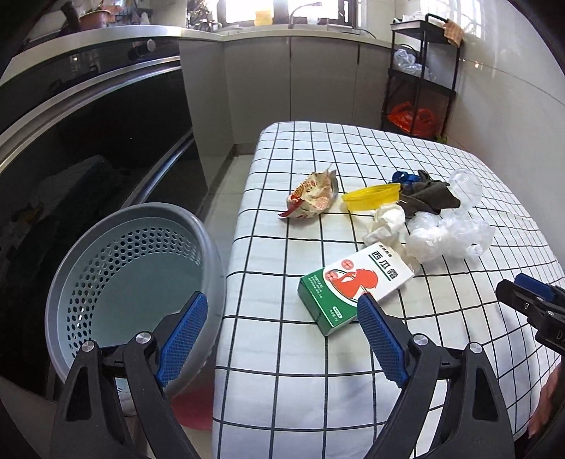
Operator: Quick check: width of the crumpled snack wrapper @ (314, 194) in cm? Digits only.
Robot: 4.7
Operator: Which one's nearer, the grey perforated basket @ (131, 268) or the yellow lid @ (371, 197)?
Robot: yellow lid
